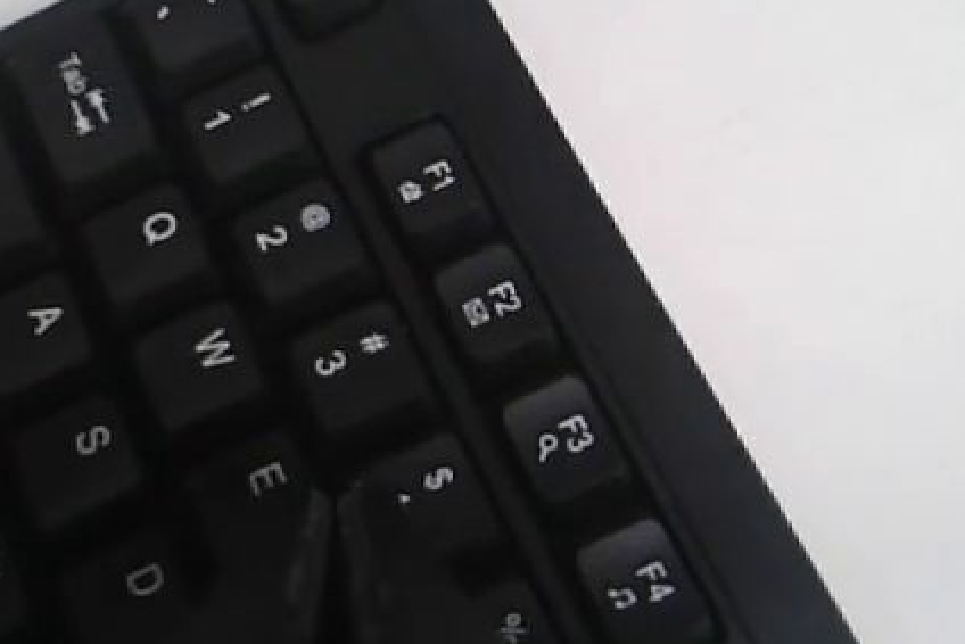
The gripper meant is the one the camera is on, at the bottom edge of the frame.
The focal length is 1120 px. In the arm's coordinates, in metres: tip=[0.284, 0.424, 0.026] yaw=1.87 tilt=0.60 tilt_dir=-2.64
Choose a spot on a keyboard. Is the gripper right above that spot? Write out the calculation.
Keyboard: pixel (240, 233)
Spot straight below the gripper: (346, 623)
Gap right in the picture ≈ -0.015 m
Gap up in the picture ≈ 0.052 m
Picture right, in the arm's axes = (cos(yaw), sin(yaw)) = (cos(1.87), sin(1.87)) = (-0.295, 0.956)
Picture up, in the arm's axes = (-sin(yaw), cos(yaw)) = (-0.956, -0.295)
Move = gap right × picture right + gap up × picture up = -0.015 × (-0.295, 0.956) + 0.052 × (-0.956, -0.295) = (-0.045, -0.030) m
Goal = tip + move = (0.284, 0.424) + (-0.045, -0.030) = (0.239, 0.394) m
Distance to move = √((-0.045)² + (-0.030)²) = 0.054 m
Lined up (within 0.02 m)? 0.054 ≥ 0.02, so no
